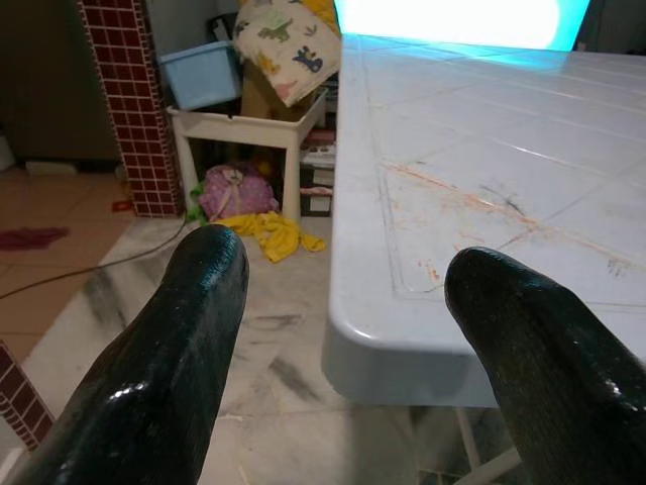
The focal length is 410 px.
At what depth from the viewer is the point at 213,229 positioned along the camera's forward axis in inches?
3.88

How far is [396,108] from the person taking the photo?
435mm

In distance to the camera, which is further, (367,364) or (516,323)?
(367,364)

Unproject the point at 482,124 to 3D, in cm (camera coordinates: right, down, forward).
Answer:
(16.1, -11.9, 41.2)

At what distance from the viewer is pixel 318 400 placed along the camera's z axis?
919 mm

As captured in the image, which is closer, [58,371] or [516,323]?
[516,323]

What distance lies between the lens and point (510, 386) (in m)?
0.079

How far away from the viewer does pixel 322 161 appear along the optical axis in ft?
4.589

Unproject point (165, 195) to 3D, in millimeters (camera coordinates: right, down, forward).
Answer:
(-543, -158, 1386)

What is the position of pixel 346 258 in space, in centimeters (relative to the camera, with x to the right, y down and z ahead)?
(1.2, 0.9, 21.6)

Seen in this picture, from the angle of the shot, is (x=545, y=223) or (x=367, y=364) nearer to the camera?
(x=367, y=364)

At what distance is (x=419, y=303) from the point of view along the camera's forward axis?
191mm

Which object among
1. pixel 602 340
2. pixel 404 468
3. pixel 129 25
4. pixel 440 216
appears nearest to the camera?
pixel 602 340

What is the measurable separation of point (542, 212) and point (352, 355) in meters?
0.175

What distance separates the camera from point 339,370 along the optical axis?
0.621 feet

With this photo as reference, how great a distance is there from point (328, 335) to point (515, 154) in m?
0.259

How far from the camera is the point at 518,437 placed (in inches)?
3.02

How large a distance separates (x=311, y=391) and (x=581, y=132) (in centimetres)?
75.1

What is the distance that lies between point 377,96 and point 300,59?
2.869 ft

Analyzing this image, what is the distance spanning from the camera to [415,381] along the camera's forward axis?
18.4 centimetres

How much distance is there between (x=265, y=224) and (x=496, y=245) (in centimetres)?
117.5

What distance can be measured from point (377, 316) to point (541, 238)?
12.8 cm

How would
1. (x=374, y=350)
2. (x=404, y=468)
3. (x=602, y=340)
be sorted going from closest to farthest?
(x=602, y=340), (x=374, y=350), (x=404, y=468)
